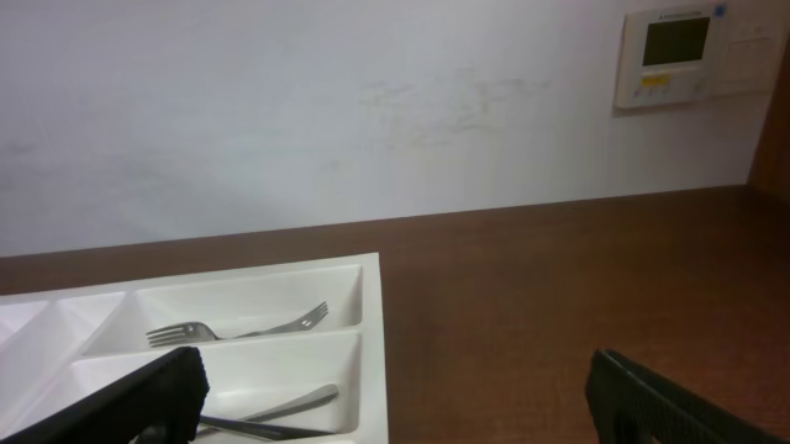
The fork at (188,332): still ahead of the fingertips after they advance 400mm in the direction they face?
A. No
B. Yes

A

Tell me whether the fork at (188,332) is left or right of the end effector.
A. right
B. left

B

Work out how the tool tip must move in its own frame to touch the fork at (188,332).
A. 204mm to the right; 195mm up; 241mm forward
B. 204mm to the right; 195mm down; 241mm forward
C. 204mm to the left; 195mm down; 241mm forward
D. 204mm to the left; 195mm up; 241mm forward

C

